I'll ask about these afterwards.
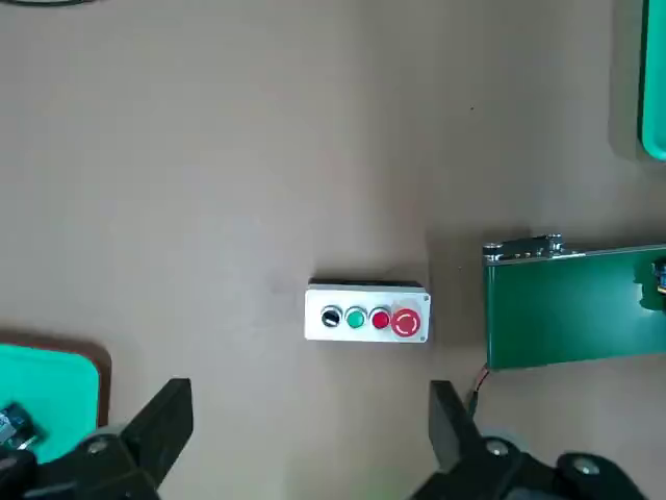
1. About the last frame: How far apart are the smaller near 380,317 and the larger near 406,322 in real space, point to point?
Approx. 1.4 inches
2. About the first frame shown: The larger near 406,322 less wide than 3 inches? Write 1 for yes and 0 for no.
1
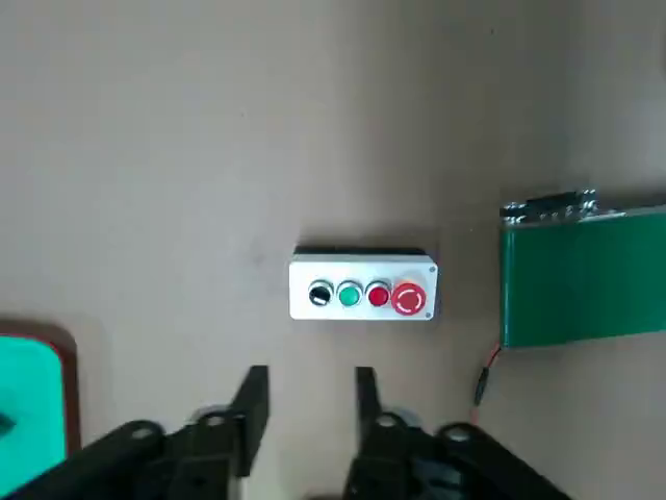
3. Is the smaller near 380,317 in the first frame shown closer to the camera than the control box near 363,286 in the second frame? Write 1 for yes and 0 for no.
0
